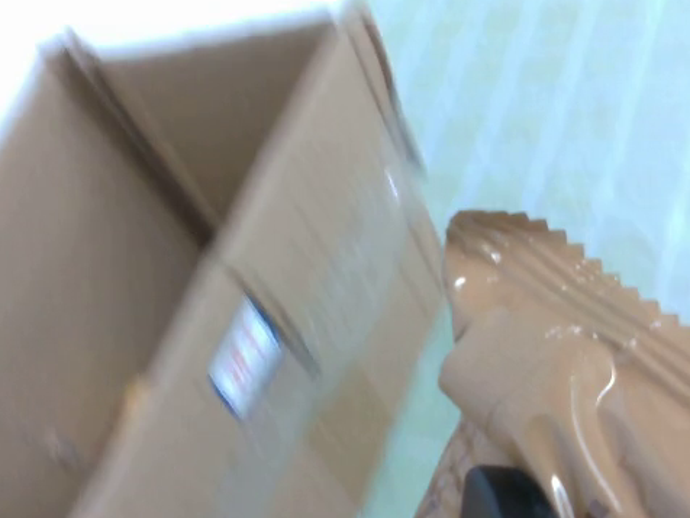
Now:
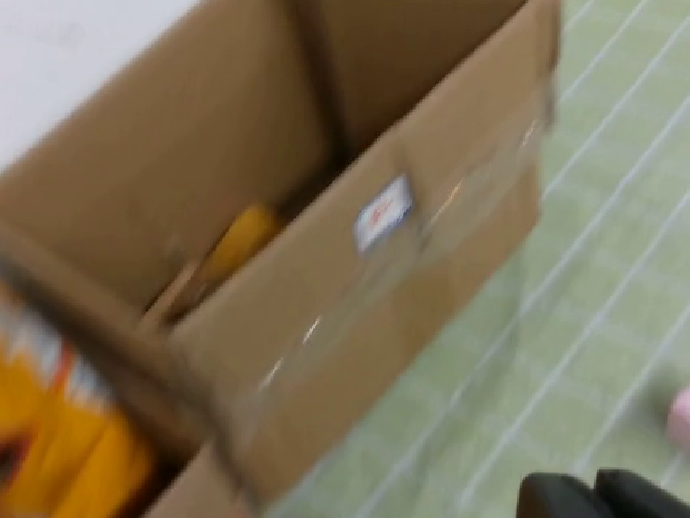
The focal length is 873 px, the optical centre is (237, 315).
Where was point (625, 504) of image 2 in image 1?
on the gripper
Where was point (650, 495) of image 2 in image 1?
on the gripper
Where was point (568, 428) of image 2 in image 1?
out of view
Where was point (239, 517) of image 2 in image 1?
out of view
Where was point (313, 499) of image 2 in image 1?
out of view
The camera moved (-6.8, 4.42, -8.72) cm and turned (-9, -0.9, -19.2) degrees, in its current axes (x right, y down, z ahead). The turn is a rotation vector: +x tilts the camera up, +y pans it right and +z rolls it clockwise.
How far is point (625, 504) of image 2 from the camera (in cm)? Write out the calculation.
In image 1: it moves with the camera, so can't triangulate
Estimated depth ≈ 9.9 cm
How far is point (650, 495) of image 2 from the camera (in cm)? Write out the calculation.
In image 1: it moves with the camera, so can't triangulate
Estimated depth ≈ 10.2 cm
